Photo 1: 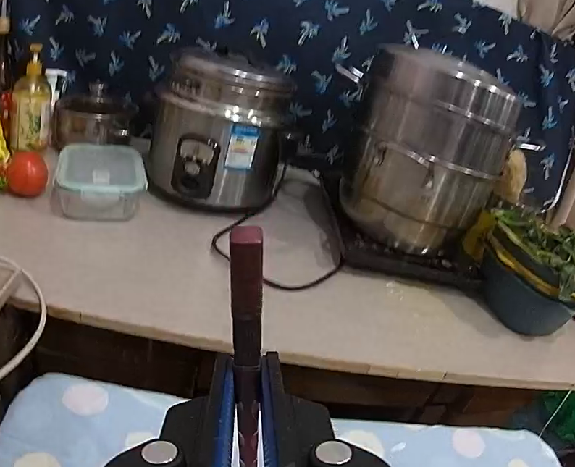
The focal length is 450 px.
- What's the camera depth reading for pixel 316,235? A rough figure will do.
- 82 centimeters
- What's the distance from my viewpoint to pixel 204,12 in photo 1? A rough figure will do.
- 87 centimeters
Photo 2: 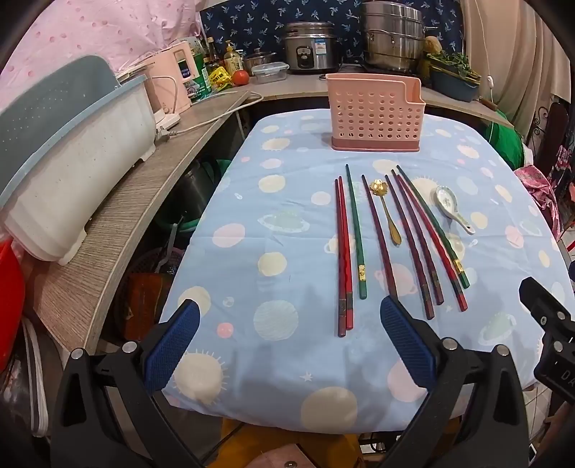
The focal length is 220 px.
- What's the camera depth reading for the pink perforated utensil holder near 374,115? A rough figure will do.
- 33 centimeters
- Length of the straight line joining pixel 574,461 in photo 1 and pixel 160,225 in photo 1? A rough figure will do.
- 108 centimeters
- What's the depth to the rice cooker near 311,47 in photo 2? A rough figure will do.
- 67 centimeters
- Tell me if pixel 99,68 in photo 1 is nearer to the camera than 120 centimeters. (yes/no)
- yes
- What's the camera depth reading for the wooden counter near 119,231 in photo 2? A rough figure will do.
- 25 centimeters
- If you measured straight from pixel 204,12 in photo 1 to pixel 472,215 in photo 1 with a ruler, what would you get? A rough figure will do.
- 68 centimeters
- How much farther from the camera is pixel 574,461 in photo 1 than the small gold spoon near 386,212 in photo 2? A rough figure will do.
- 53 centimeters
